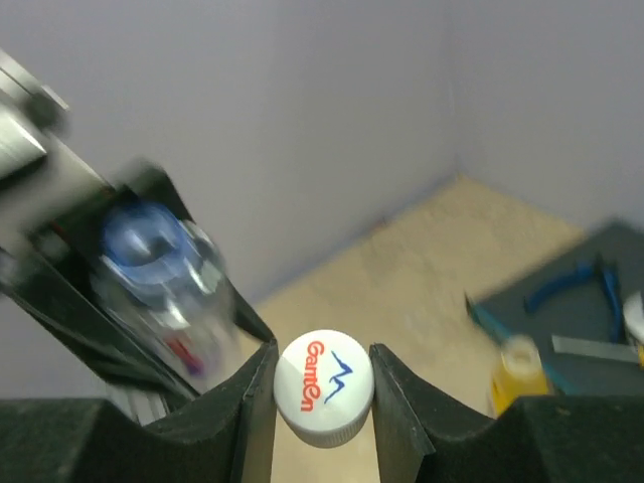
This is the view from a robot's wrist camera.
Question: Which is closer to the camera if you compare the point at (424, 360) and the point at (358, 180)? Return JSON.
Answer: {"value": "point at (424, 360)"}

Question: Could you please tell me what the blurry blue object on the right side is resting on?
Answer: The blue object is resting on a dark, flat surface that looks like a mat or tray.

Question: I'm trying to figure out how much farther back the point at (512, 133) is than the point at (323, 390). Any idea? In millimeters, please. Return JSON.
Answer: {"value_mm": 657}

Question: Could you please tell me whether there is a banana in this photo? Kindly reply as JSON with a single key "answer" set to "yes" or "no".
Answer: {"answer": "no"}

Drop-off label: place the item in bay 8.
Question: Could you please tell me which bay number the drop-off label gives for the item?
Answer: The label says the item should go in bay 8.

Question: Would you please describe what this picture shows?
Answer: A dark two-fingered gripper holds a small white ball with red lettering and a blue mark, with a blurry tabletop, assorted objects and grey walls in the background.

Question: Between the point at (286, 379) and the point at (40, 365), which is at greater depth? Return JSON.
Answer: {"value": "point at (40, 365)"}

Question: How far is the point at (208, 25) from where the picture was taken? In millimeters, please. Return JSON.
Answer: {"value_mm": 604}

